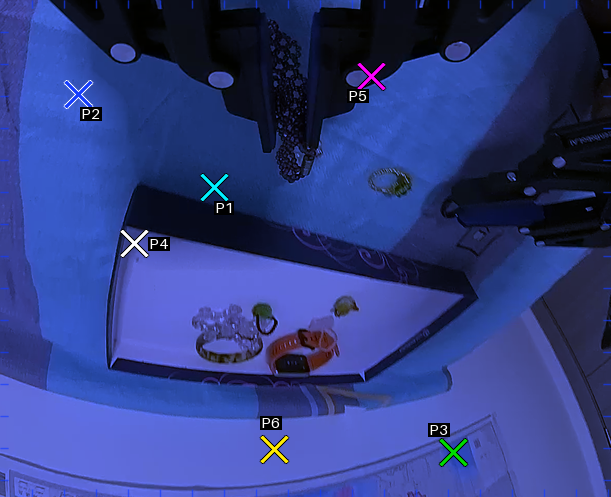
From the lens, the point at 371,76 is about 7.4 cm away.
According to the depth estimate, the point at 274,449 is 35.3 cm from the camera.
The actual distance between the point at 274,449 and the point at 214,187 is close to 35.2 cm.
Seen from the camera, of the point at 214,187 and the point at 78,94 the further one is the point at 214,187.
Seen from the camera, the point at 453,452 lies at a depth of 48.8 cm.
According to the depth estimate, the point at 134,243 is 17.4 cm from the camera.
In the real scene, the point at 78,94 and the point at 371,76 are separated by 12.6 cm, point to point.
